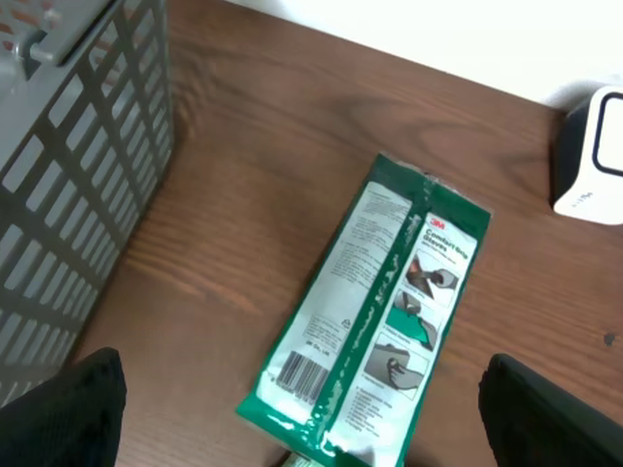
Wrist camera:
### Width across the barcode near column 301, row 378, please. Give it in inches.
approximately 1.4 inches

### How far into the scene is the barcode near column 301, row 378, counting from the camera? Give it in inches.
approximately 14.3 inches

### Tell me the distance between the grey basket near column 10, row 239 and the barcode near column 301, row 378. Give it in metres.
approximately 0.241 metres

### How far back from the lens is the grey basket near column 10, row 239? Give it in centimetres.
approximately 20.0 centimetres

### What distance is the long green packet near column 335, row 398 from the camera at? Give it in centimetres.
approximately 36.1 centimetres

